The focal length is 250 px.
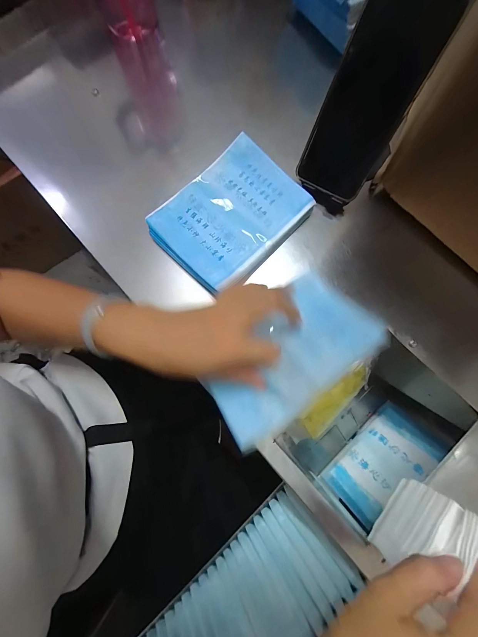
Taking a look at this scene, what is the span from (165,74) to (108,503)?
2.093ft

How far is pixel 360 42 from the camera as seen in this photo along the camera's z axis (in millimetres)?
225

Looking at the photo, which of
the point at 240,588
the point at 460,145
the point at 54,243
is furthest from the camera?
the point at 54,243

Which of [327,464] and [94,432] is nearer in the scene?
[94,432]

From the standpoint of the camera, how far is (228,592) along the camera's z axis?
30.4 cm

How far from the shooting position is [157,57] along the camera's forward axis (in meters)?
0.391

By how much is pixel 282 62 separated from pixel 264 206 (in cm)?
44.7

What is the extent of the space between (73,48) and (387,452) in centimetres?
83.7

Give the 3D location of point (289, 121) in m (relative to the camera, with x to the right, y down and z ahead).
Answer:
(0.126, -0.490, 0.631)

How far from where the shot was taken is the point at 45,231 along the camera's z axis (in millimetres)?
896

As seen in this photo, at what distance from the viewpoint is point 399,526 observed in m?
0.217

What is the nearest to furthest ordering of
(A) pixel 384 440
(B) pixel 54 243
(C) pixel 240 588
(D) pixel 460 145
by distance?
(D) pixel 460 145 < (C) pixel 240 588 < (A) pixel 384 440 < (B) pixel 54 243

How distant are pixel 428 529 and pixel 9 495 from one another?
300mm

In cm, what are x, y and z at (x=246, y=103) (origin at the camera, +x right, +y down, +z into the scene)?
(1.6, -49.7, 58.6)

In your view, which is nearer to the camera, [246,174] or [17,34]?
[246,174]

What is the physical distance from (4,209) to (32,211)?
0.244ft

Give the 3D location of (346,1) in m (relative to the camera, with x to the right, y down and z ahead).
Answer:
(0.131, -0.386, 0.308)

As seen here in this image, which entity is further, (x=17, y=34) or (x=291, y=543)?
(x=17, y=34)

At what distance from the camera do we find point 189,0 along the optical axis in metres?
0.403

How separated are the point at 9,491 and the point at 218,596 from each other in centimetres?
28.9

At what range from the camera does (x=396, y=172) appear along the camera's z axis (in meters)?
0.288

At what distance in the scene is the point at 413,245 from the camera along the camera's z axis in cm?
33.9

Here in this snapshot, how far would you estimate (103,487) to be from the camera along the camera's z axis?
0.952 ft
